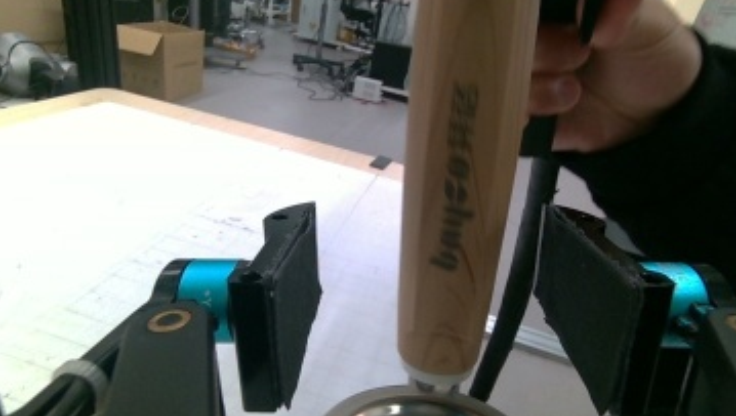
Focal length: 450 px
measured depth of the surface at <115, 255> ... 0.332m
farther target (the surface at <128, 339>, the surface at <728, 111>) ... the surface at <728, 111>
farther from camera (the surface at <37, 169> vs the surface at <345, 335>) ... the surface at <37, 169>
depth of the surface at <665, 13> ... 0.185m
